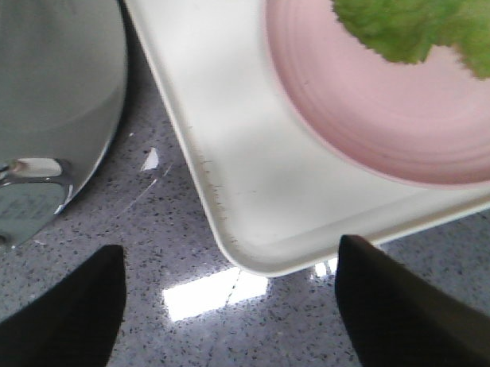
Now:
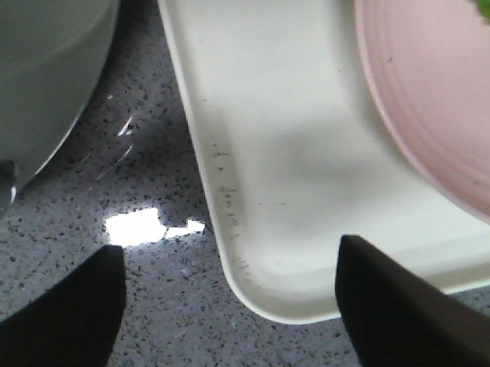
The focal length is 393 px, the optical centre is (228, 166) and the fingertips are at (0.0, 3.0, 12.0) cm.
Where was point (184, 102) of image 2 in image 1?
[176, 129]
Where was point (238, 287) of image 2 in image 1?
[230, 255]
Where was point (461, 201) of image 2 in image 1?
[381, 173]
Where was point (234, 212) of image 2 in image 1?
[221, 201]
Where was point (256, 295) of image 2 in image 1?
[244, 260]
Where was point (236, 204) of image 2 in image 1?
[222, 196]
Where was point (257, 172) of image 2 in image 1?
[234, 172]
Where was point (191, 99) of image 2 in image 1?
[180, 127]
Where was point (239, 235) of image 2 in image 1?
[227, 218]
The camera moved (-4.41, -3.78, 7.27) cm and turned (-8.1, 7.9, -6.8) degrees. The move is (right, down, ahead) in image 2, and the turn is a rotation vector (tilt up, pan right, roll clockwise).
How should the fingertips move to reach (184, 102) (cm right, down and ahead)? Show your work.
In image 1: (176, 129)
Lens distortion: small
Without the rotation = (176, 129) rotated by (8.1, -7.9, 6.8) degrees = (126, 60)
Shift in x = 126 − 184 = -58 px
Pixels from centre = 126 − 228 = -102 px
Depth = (focal length × move right − pixels from centre × move ahead) / shift = (393 × (-4.41) − (-102) × 7.27) / (-58) = (-1733.13 − (-741.54)) / (-58) = -991.59 / (-58) = 17.1 cm
Right of the camera = (x − centre x) × depth / focal length = (184 − 228) × 17.1 / 393 = -1.9 cm
Down from the camera = (y − centre y) × depth / focal length = (102 − 166) × 17.1 / 393 = -2.8 cm
From the fingertips = (right, down, depth) − fingertips = (-1.9, -2.8, 17.1) − (0.0, 3.0, 12.0) = (-1.9, -5.8, 5.1) cm
Between the fingers? no
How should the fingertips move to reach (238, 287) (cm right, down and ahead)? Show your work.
In image 1: (230, 255)
Lens distortion: small
Without the rotation = (230, 255) rotated by (8.1, -7.9, 6.8) degrees = (169, 195)
Shift in y = 195 − 287 = -92 px
Pixels from centre = 195 − 166 = 29 px
Depth = (focal length × move down − pixels from centre × move ahead) / shift = (393 × (-3.78) − 29 × 7.27) / (-92) = (-1485.54 − 210.83) / (-92) = -1696.37 / (-92) = 18.4 cm
Right of the camera = (x − centre x) × depth / focal length = (238 − 228) × 18.4 / 393 = 0.5 cm
Down from the camera = (y − centre y) × depth / focal length = (287 − 166) × 18.4 / 393 = 5.7 cm
From the fingertips = (right, down, depth) − fingertips = (0.5, 5.7, 18.4) − (0.0, 3.0, 12.0) = (0.5, 2.7, 6.4) cm
Between the fingers? no
